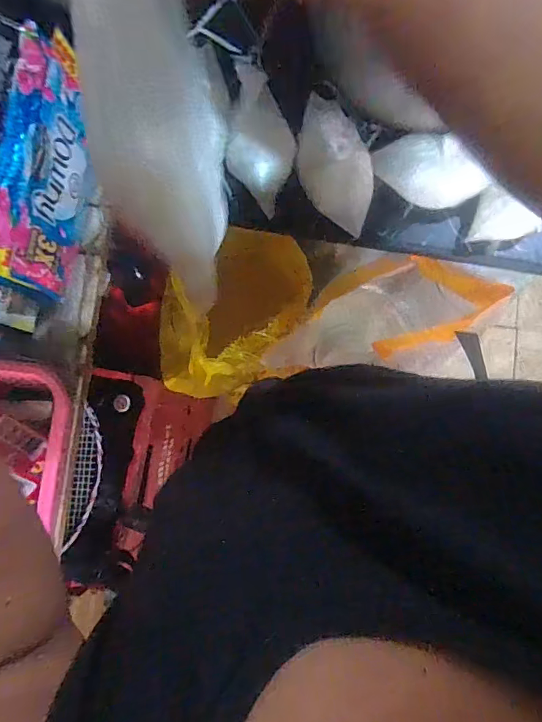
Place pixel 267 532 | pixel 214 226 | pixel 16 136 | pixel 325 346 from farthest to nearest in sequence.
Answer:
pixel 325 346 → pixel 16 136 → pixel 267 532 → pixel 214 226

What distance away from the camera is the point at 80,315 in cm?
49.2

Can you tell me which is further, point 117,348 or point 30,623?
point 117,348

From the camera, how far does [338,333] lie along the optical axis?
0.999 m

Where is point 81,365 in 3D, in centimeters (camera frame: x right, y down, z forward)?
(-19.8, 0.6, 48.7)

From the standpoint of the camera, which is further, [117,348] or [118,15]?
[117,348]

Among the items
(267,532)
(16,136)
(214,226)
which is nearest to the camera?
(214,226)

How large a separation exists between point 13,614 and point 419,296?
821 mm

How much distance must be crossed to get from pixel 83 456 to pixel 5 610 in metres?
0.416

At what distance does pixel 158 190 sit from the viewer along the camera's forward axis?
0.270 meters

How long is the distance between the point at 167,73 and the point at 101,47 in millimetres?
32

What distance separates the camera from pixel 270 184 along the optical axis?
52.5 cm

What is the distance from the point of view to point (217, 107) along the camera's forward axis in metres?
0.510

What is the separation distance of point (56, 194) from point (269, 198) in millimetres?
220

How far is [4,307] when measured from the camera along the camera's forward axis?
442mm

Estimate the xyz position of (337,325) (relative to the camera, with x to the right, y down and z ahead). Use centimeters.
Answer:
(14.8, -7.7, 99.4)

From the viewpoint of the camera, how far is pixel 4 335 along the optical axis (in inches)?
17.93

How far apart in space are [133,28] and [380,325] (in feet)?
2.932

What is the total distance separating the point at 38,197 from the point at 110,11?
26.8 centimetres

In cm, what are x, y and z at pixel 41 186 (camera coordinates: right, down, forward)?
(-20.8, -15.8, 43.2)

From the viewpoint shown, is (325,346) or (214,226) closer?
(214,226)

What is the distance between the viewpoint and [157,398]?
71.2 cm

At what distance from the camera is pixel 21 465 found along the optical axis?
425 mm
